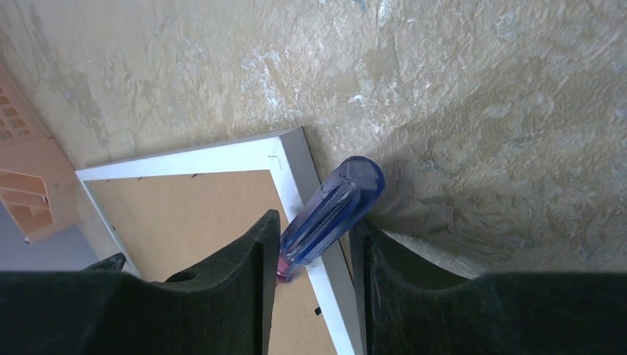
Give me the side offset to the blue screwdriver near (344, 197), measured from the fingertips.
1.1cm to the right
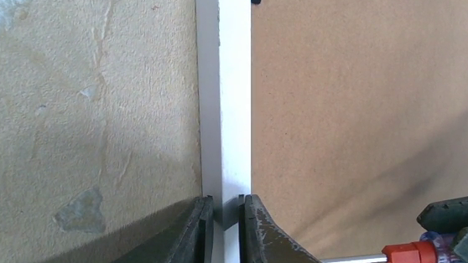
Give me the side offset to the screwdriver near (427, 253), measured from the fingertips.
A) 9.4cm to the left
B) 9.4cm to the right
B
